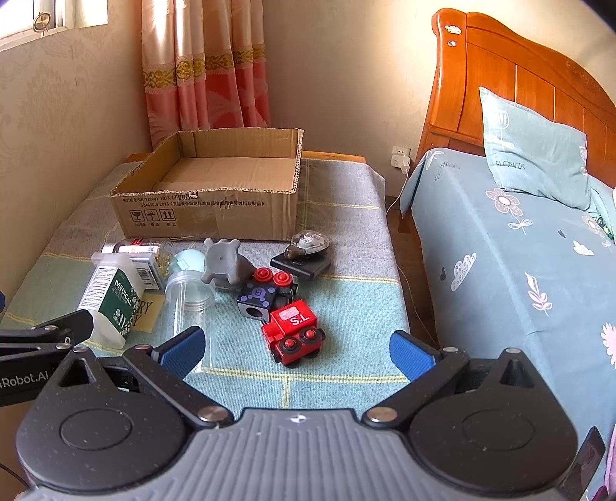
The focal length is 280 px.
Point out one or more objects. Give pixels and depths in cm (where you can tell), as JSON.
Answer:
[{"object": "white medical bottle", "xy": [109, 298], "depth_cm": 22.8}, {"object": "open cardboard box", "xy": [208, 196], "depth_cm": 31.5}, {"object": "black-purple toy car", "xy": [265, 294], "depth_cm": 27.7}, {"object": "grey toy", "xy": [223, 262], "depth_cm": 26.0}, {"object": "red toy train", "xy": [294, 333], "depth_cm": 25.1}, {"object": "clear plastic jar", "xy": [186, 304]}]

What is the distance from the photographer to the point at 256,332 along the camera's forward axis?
27.7 centimetres

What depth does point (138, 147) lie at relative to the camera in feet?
2.03

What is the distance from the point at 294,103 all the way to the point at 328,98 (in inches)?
5.72

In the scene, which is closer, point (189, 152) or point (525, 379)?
point (525, 379)

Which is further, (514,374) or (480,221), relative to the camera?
(480,221)

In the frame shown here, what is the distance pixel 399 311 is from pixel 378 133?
1.08 m

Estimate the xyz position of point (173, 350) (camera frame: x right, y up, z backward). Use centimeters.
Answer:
(-4.7, -3.3, -9.8)

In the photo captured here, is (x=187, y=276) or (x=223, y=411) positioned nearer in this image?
(x=223, y=411)

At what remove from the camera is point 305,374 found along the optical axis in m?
0.25

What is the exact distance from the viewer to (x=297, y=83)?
1005 mm

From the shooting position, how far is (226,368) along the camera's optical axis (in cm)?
24.7

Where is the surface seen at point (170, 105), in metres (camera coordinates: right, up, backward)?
(-0.314, 0.392, -0.578)

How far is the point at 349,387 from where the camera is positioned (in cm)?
24.0

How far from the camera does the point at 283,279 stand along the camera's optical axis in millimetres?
289

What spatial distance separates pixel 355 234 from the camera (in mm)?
386

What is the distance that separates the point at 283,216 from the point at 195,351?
0.791ft

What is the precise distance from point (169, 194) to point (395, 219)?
1.13m
